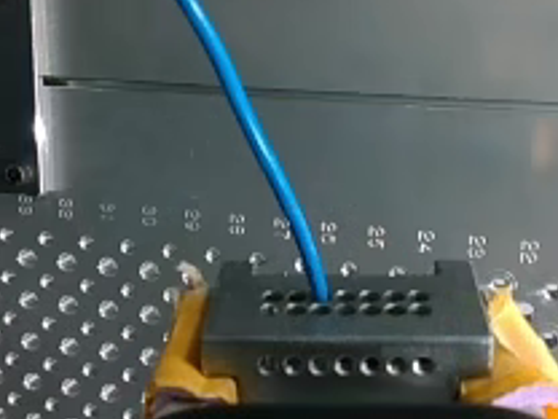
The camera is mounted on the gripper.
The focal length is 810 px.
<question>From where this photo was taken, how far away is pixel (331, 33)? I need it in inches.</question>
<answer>12.3 in.</answer>
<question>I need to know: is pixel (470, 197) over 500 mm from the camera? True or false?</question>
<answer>False.</answer>
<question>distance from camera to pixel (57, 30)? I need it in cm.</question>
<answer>34.8 cm.</answer>
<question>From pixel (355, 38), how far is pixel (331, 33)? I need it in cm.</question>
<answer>1.0 cm.</answer>
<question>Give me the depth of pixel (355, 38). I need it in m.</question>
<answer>0.309 m.</answer>
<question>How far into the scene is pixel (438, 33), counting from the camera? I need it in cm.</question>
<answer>29.9 cm.</answer>
